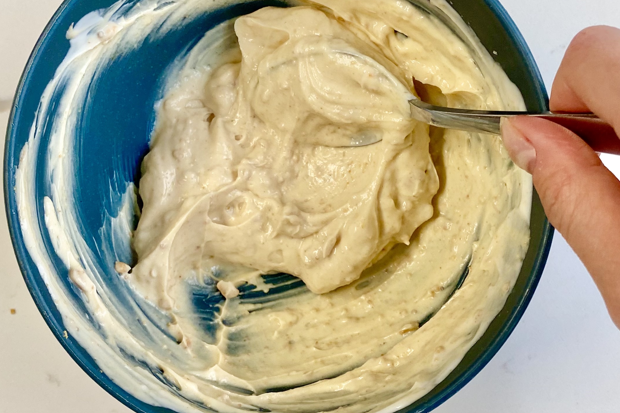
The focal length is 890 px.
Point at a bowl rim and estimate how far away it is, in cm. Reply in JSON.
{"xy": [77, 348], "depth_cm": 25.8}
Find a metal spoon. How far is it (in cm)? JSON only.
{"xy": [492, 121], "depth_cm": 24.6}
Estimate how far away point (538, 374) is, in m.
0.309
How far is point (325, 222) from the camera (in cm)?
30.4
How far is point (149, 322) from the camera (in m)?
0.291
